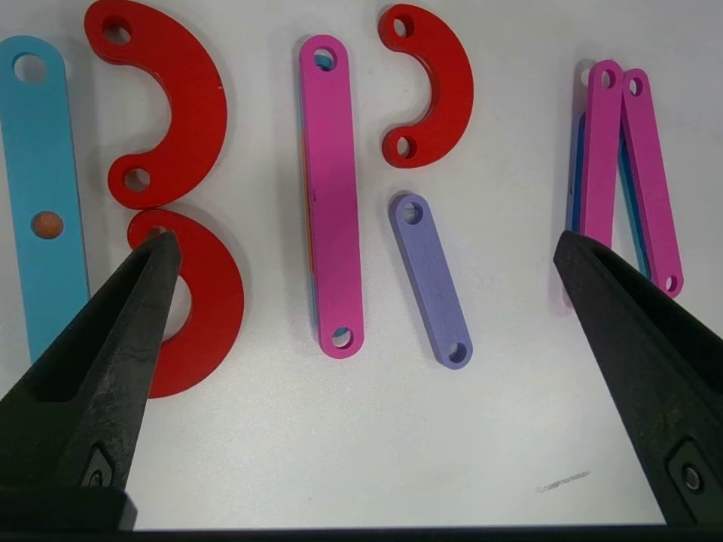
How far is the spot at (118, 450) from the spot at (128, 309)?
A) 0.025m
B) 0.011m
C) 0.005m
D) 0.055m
A
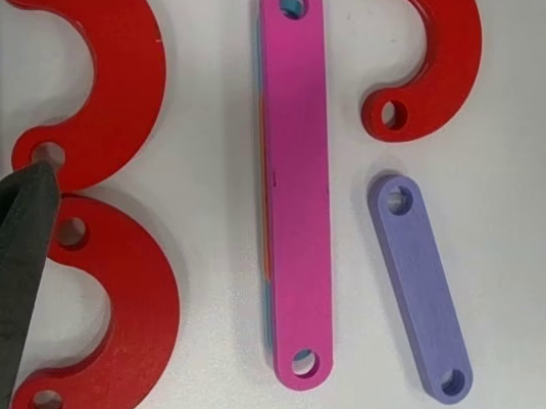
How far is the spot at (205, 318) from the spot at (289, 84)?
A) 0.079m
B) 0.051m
A
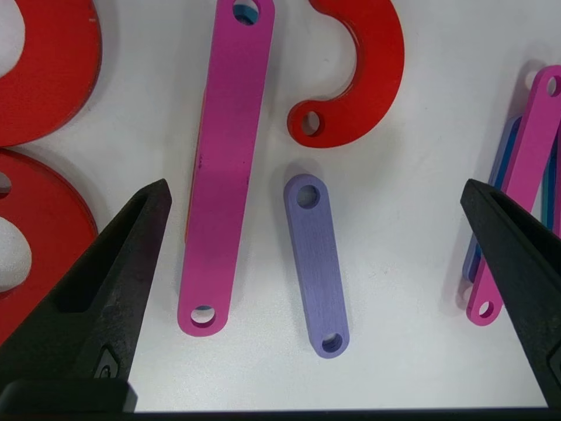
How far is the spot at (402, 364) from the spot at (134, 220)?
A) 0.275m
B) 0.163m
B
